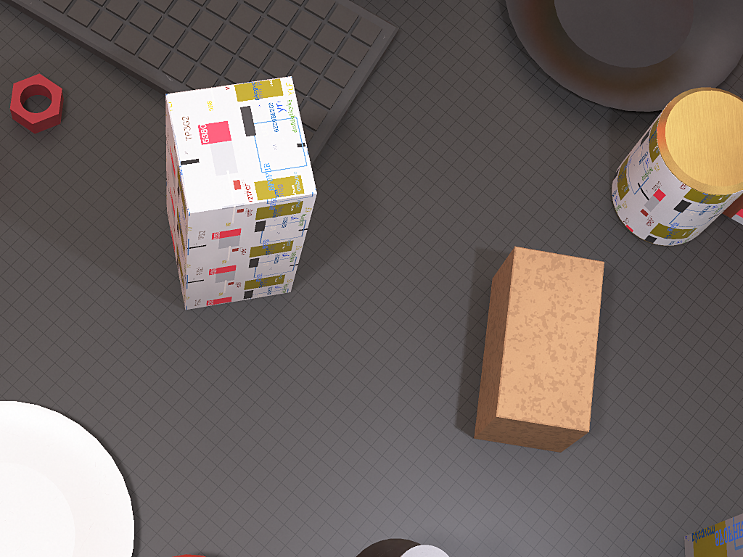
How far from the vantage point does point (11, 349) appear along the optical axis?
0.94 metres

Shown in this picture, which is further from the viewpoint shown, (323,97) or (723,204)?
(323,97)

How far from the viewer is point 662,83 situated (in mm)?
1050

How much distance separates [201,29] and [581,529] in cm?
42.5

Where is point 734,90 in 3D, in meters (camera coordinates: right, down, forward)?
(0.265, -0.137, 1.069)

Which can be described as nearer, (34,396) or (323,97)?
(34,396)

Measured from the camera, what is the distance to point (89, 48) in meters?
1.00

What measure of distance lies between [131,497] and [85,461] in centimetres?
3.8

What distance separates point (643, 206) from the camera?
3.222 feet

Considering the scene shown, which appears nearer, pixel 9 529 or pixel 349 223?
pixel 9 529

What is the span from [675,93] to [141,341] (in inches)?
16.35

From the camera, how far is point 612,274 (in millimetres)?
1013

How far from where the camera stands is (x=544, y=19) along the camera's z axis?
3.461ft

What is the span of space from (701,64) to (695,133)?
5.74 inches

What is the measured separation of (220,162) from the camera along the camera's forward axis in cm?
79.8

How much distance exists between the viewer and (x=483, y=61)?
1.05 metres

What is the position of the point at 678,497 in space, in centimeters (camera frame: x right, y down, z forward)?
(20.4, 14.5, 97.2)
